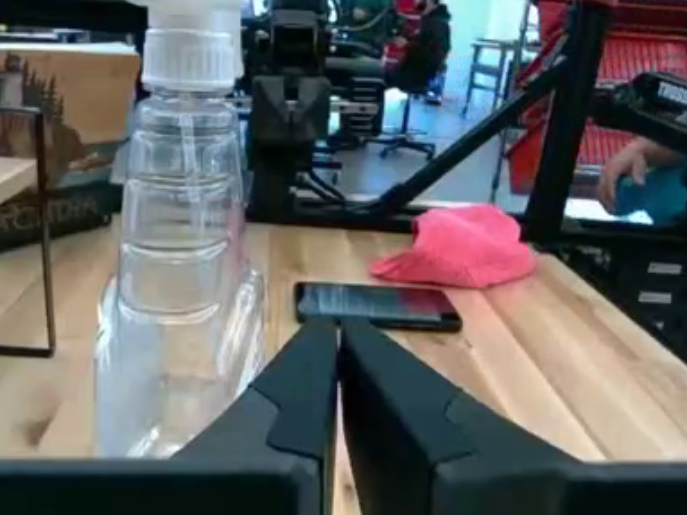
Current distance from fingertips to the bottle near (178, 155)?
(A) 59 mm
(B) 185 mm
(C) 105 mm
(C)

